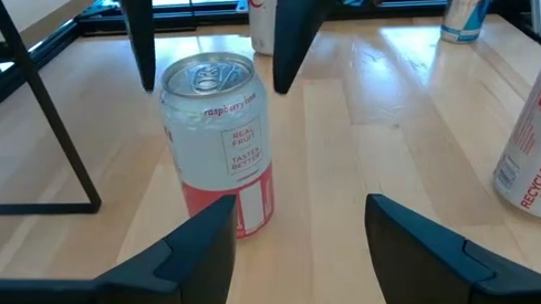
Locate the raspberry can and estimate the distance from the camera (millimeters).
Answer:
(217,143), 199 millimeters

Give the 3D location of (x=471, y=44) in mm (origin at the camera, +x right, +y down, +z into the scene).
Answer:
(280, -149, 496)

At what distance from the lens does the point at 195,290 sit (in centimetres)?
6.5

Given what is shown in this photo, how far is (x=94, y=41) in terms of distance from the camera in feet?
1.914

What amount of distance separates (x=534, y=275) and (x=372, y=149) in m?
0.276

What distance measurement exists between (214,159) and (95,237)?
13.4 centimetres

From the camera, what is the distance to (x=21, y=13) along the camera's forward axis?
236 mm

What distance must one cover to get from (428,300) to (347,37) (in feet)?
1.698

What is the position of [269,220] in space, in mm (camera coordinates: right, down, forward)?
(-1, 52, 275)

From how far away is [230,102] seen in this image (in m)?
0.191

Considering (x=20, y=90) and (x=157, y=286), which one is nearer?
(x=157, y=286)

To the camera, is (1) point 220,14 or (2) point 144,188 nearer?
(2) point 144,188

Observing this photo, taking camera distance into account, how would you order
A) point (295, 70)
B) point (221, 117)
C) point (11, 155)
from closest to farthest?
1. point (221, 117)
2. point (295, 70)
3. point (11, 155)

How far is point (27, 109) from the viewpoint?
423 mm

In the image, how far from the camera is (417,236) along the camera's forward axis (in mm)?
77

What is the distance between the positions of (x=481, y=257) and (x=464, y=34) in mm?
516

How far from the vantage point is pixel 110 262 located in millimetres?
253

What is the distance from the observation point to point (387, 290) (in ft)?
0.298
